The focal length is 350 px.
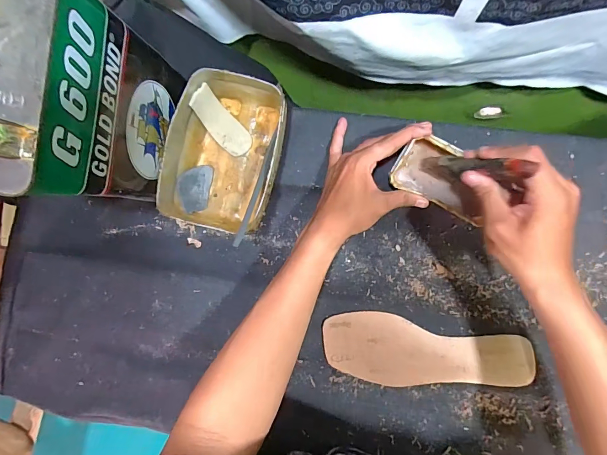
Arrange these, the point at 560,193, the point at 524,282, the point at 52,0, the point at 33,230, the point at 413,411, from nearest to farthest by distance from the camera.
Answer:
the point at 52,0 < the point at 560,193 < the point at 524,282 < the point at 413,411 < the point at 33,230

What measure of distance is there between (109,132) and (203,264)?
22.5cm

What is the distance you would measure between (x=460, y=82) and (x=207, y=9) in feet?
1.646

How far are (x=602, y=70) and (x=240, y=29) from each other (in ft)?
2.194

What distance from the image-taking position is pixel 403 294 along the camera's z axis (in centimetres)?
45.8

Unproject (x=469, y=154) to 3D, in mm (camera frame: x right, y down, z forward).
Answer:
(164, -72, 348)

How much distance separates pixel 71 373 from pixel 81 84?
1.337ft

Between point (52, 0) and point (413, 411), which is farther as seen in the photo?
point (413, 411)

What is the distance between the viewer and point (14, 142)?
24.1 centimetres

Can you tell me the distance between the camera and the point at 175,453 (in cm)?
29.8

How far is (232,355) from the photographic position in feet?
1.121

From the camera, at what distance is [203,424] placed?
31.2 centimetres

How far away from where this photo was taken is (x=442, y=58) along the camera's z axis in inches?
23.28

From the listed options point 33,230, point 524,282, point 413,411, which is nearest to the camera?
point 524,282

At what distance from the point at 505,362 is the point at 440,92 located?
2.281ft

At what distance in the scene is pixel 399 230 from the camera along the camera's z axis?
47.4 centimetres

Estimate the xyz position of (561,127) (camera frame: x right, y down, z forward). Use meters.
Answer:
(0.621, -0.240, 0.847)

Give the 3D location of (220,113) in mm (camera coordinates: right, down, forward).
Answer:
(-105, -144, 446)

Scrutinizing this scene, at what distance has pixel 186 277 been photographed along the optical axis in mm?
483

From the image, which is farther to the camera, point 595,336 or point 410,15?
point 410,15

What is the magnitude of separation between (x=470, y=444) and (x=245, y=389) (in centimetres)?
30.3

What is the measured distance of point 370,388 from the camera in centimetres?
45.5

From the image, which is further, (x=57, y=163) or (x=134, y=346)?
(x=134, y=346)
